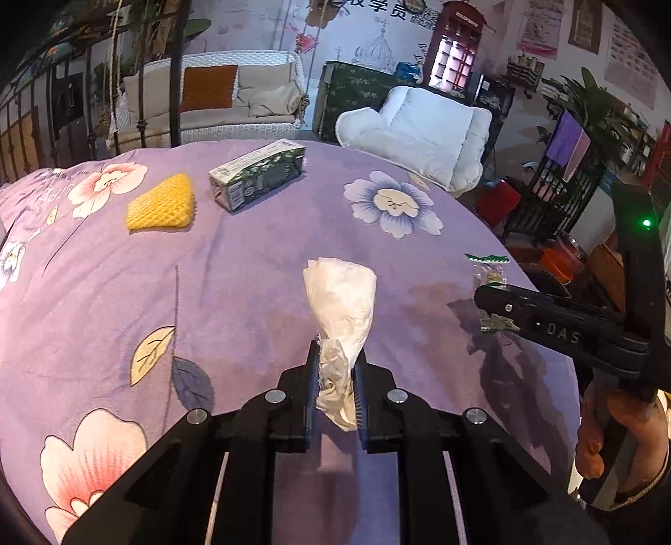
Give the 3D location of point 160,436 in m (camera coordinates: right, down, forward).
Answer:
(-0.109, 0.095, 0.110)

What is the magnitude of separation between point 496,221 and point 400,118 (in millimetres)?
986

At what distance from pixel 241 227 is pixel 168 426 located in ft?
0.678

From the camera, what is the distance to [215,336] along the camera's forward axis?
0.171 m

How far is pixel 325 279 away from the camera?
0.385ft

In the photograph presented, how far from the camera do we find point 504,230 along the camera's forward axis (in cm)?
138.2

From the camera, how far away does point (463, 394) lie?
0.168m

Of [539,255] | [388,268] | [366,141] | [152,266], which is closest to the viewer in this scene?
[152,266]

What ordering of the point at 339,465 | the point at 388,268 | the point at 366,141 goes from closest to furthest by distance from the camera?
1. the point at 339,465
2. the point at 388,268
3. the point at 366,141

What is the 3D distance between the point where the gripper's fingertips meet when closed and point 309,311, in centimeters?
7.8

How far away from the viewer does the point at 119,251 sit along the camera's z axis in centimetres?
19.6

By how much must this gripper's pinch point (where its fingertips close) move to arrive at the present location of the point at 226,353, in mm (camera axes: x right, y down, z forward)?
(-77, 15, 34)

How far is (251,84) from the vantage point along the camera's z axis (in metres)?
1.224

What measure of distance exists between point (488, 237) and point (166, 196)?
44.3 centimetres

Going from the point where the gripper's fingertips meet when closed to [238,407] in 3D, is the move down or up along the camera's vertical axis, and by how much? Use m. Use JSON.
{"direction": "down", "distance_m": 0.043}

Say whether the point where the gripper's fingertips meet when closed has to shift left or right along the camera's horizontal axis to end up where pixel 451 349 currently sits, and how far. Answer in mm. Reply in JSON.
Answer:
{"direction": "right", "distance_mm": 98}

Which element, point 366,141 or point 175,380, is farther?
point 366,141

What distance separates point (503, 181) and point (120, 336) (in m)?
2.046

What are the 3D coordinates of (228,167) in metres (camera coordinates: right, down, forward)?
(-0.128, -0.136, 0.264)

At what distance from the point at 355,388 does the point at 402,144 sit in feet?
4.400

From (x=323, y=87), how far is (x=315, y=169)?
2124 mm

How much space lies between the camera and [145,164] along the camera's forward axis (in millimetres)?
299

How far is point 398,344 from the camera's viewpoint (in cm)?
19.7

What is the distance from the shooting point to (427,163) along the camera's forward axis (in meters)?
1.079

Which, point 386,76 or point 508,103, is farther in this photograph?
point 508,103

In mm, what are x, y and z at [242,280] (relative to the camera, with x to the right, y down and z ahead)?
(-81, -2, 212)

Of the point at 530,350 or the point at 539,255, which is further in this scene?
the point at 539,255
